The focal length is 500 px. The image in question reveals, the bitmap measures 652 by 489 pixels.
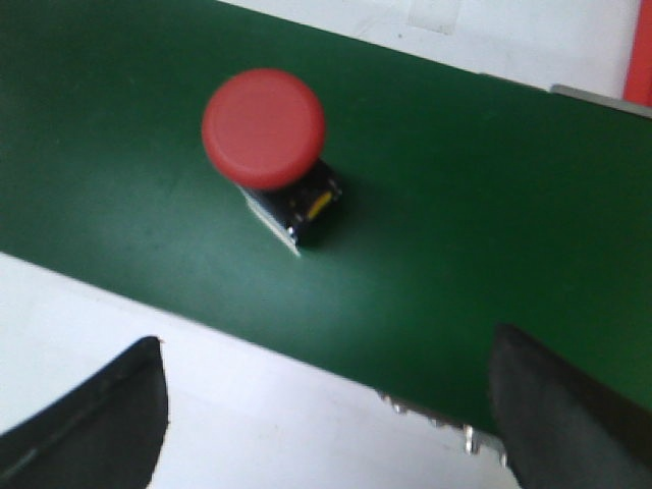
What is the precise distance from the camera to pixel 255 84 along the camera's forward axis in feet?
0.509

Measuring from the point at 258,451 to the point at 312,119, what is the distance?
0.192 metres

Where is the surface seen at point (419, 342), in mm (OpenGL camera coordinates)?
(40, -46, -209)

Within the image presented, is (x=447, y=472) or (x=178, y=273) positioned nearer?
(x=178, y=273)

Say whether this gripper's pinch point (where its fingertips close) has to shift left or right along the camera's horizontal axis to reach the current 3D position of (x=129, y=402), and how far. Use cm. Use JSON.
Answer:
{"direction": "left", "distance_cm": 3.9}

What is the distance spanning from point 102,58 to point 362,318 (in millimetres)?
177

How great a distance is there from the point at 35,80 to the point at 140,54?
5.2 cm

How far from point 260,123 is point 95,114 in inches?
4.99

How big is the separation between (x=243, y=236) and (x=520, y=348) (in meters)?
0.145

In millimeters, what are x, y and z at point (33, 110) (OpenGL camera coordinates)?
(-138, 58, -242)

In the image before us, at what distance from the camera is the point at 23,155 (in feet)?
0.777

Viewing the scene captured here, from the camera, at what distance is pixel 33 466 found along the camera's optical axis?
0.067 m

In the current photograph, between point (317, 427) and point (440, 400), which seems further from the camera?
point (317, 427)

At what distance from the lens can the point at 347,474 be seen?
263 mm

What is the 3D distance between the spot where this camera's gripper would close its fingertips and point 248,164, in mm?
67

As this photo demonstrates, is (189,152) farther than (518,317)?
Yes

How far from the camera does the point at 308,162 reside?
0.152 metres

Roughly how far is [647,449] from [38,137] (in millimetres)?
258

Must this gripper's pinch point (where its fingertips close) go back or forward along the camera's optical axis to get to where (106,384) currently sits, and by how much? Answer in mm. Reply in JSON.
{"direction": "back", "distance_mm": 26}

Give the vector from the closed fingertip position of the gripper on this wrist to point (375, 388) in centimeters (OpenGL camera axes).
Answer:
(1.9, -3.2, -9.0)

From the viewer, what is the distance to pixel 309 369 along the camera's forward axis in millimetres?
276

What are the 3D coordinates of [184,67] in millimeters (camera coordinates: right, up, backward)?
(-66, 80, -243)

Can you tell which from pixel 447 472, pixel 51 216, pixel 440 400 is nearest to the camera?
pixel 440 400

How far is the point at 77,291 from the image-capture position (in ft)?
0.958

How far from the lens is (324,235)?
221 millimetres

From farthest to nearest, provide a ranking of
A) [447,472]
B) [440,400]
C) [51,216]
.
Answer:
[447,472] > [51,216] > [440,400]

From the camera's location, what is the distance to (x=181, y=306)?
0.217 meters
